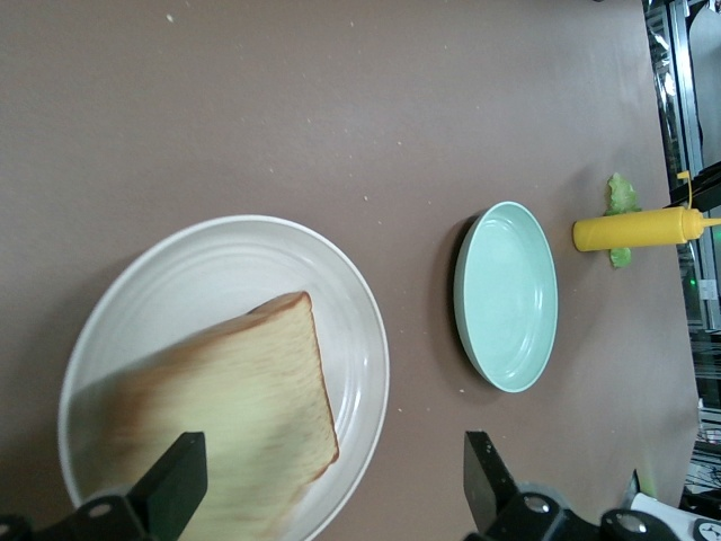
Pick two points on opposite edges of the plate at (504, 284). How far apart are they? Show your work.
Real size ≈ 19.7 cm
Edges: (505, 202), (505, 390)
Size in the image = 390 − 202 = 188 px
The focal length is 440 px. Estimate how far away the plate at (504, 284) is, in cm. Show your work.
Depth = focal length × real size ÷ size in the image = 440 × 19.7 ÷ 188 = 46.1 cm
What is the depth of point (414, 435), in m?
0.376
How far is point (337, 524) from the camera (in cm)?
31.2
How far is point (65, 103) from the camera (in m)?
0.212
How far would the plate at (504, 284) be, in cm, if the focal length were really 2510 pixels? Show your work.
Depth = focal length × real size ÷ size in the image = 2510 × 19.7 ÷ 188 = 263.0 cm
